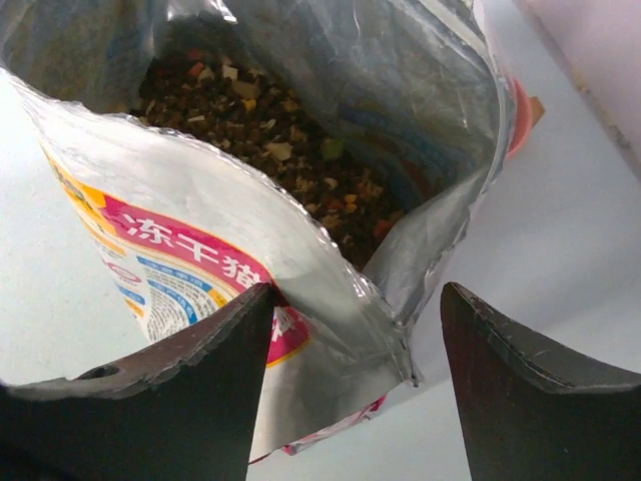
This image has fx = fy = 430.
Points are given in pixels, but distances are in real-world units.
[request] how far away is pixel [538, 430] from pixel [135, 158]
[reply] Roughly 11.1 centimetres.
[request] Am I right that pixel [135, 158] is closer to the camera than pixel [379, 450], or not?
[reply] Yes.
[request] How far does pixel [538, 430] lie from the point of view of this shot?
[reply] 6.6 centimetres, roughly.
